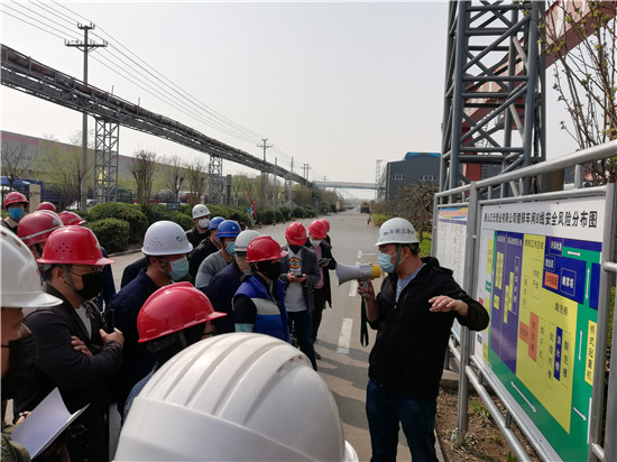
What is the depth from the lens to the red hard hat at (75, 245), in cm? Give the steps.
Edge pixels: (38, 259), (113, 261)
Real span across the view ≈ 30.2 cm
Apparent span = √((113 − 38)² + (261 − 259)²) = 75 px
Focal length ≈ 480 px
Distance from the camera = focal length × real span ÷ apparent span = 480 × 30.2 ÷ 75 = 193.3 cm
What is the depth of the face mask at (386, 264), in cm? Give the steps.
Edge pixels: (380, 252), (390, 273)
Real span across the view ≈ 13.8 cm
Apparent span = √((390 − 380)² + (273 − 252)²) = 23 px
Distance from the camera = focal length × real span ÷ apparent span = 480 × 13.8 ÷ 23 = 288.0 cm
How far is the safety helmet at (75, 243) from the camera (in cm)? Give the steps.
Edge pixels: (37, 260), (113, 262)
Real span across the view ≈ 30.4 cm
Apparent span = √((113 − 37)² + (262 − 260)²) = 76 px
Distance from the camera = focal length × real span ÷ apparent span = 480 × 30.4 ÷ 76 = 192.0 cm
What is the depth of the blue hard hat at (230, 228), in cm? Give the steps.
Edge pixels: (217, 230), (241, 229)
Real span across the view ≈ 21.4 cm
Apparent span = √((241 − 217)² + (230 − 229)²) = 24 px
Distance from the camera = focal length × real span ÷ apparent span = 480 × 21.4 ÷ 24 = 428.0 cm
